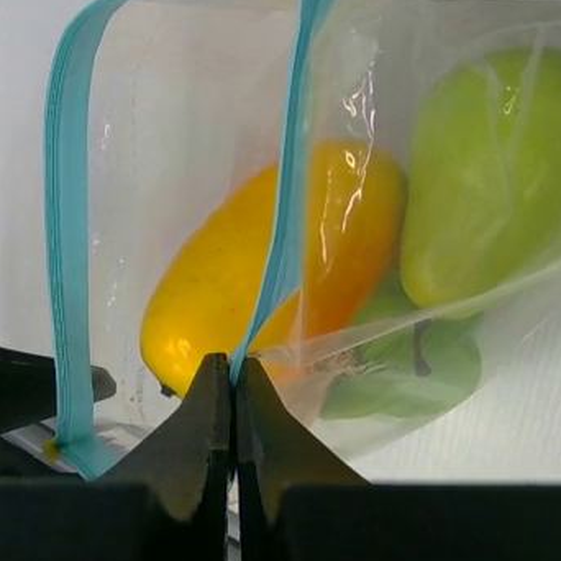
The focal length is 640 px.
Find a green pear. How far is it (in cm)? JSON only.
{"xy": [506, 168], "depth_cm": 21.8}
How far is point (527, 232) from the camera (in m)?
0.221
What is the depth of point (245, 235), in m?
0.197
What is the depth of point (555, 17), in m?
0.244
